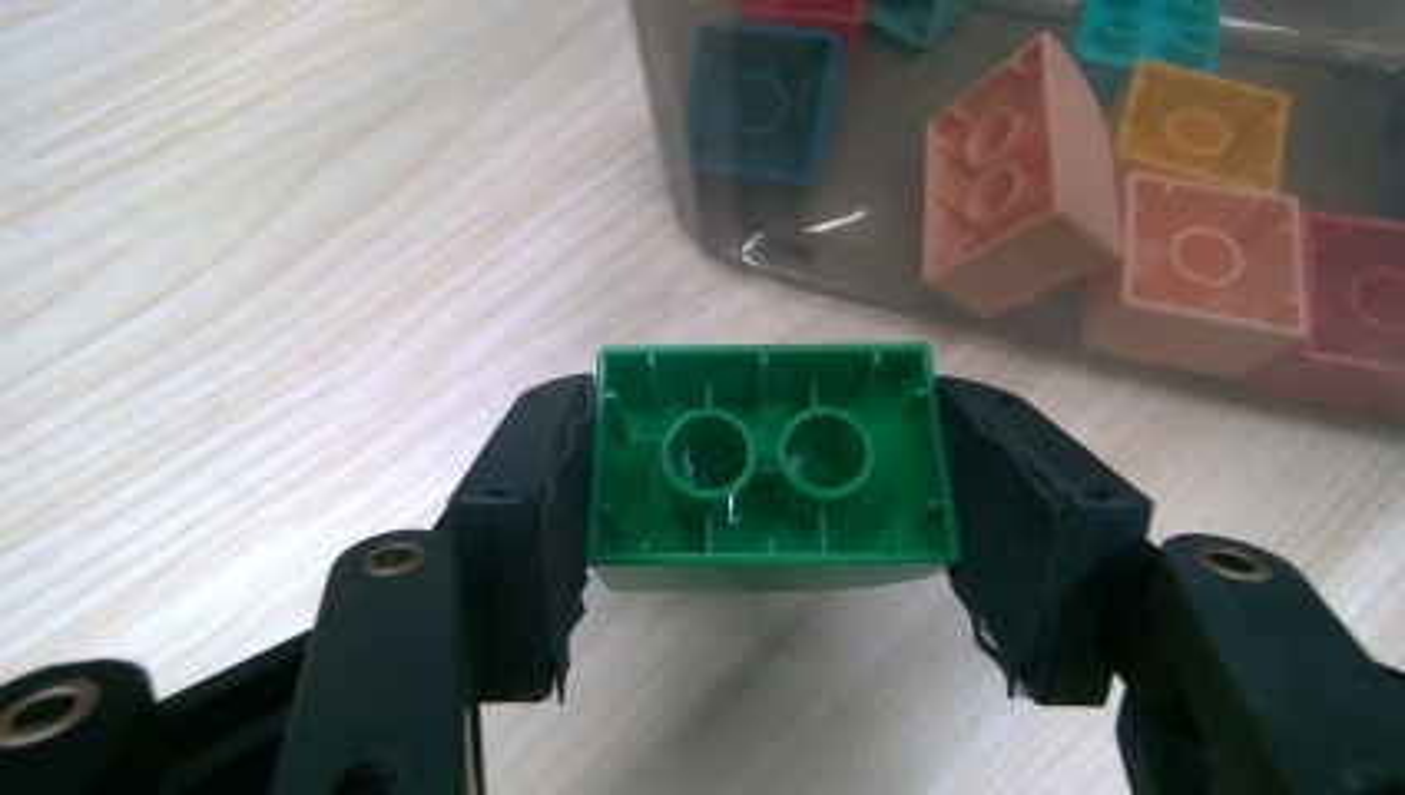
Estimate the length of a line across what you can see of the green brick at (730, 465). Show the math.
Real size ≈ 4.3 cm
Edges: (593, 467), (941, 463)
Apparent size = √((941 − 593)² + (467 − 463)²) = 348 px
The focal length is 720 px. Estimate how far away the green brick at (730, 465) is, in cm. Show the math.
Distance = focal length × real size / apparent size = 720 × 4.3 / 348 = 8.9 cm
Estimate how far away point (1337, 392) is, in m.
0.141
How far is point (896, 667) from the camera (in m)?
0.133
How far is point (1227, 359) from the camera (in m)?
0.142
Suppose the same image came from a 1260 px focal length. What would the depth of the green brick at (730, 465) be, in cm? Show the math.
Distance = focal length × real size / apparent size = 1260 × 4.3 / 348 = 15.6 cm
